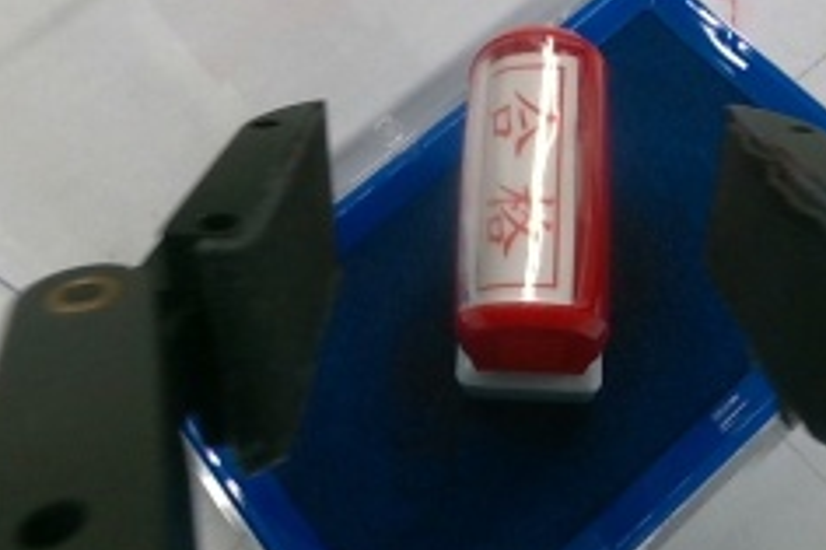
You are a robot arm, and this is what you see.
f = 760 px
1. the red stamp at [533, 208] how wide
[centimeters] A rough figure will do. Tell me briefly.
Edge to edge, the red stamp at [533, 208] spans 2 cm.
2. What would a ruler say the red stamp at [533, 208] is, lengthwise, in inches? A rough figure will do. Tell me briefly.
End to end, the red stamp at [533, 208] spans about 2 in.
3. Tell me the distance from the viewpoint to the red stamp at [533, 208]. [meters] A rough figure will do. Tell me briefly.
The distance between the lens and the red stamp at [533, 208] is 0.10 m.
